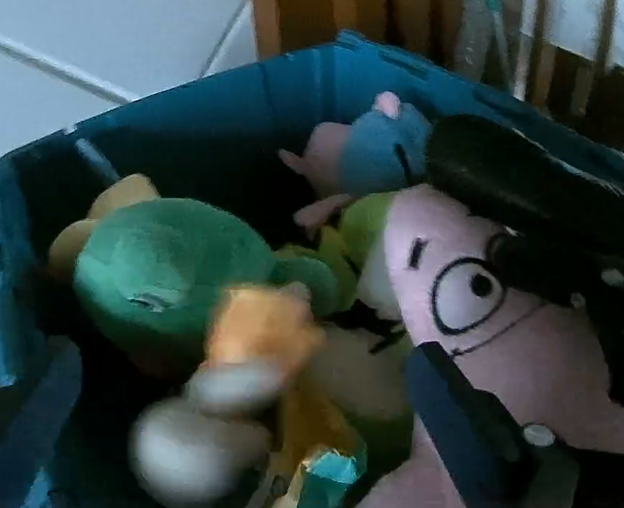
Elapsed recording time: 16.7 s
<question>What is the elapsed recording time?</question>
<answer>16.7 s</answer>
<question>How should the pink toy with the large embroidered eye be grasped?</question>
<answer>It should be gripped gently but securely around its soft body, so that the fabric is not damaged.</answer>
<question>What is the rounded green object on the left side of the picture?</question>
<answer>It is a green plush toy.</answer>
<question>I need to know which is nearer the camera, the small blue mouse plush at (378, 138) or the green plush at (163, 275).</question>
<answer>It's the green plush.</answer>
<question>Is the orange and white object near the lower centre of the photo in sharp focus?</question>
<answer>No, it appears noticeably blurred.</answer>
